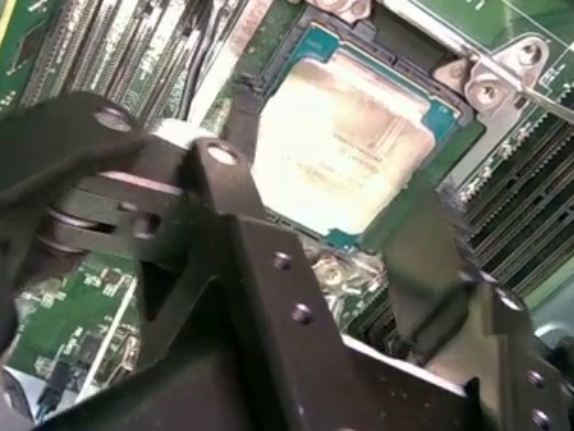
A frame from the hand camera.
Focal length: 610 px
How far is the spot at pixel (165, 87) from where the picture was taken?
15.5 centimeters
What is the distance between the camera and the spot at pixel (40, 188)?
8.3 centimeters
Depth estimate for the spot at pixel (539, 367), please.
9.6 centimeters
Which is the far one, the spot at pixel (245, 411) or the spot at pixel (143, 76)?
The spot at pixel (143, 76)
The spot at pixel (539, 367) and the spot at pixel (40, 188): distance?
8.1 centimeters
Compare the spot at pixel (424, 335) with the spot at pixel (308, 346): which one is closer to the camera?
The spot at pixel (308, 346)
